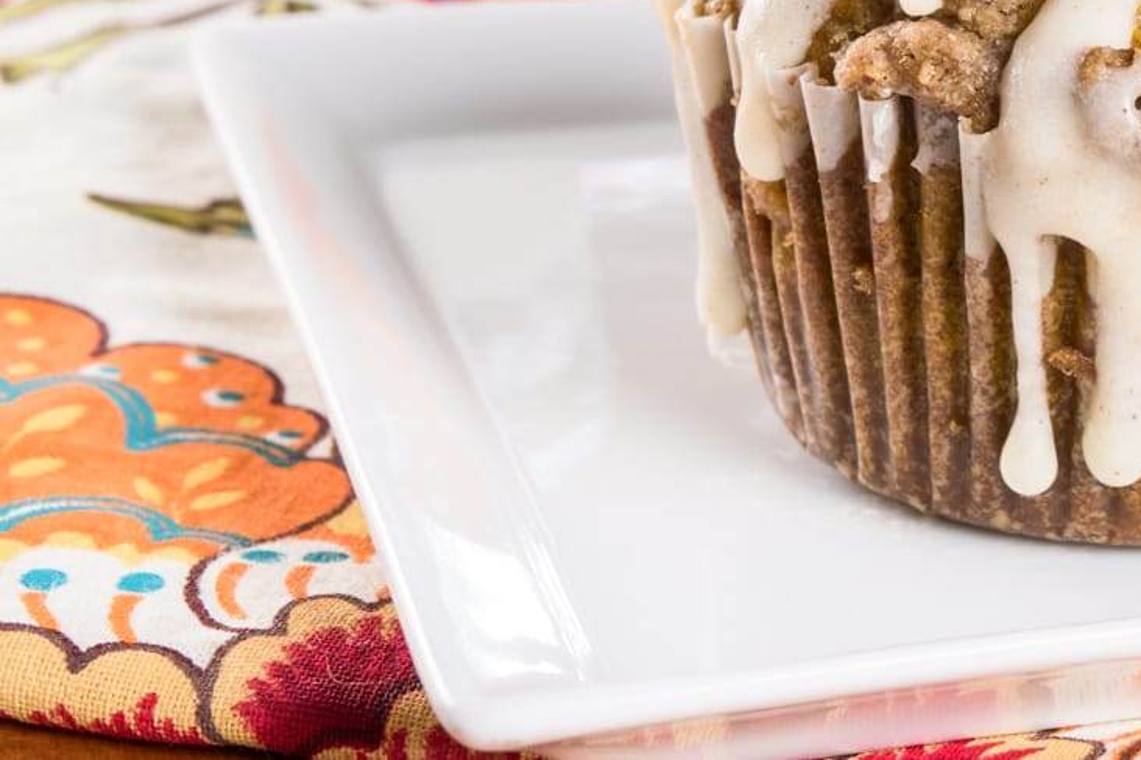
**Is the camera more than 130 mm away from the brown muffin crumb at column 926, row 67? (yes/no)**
yes

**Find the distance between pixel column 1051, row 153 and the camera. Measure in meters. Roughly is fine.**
~0.30 m

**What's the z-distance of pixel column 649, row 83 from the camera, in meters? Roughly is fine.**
~0.40 m

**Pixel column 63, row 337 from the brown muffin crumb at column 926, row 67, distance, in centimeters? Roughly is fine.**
~9 cm

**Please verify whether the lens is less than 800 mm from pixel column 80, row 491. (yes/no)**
yes

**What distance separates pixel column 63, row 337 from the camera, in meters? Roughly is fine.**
~0.34 m

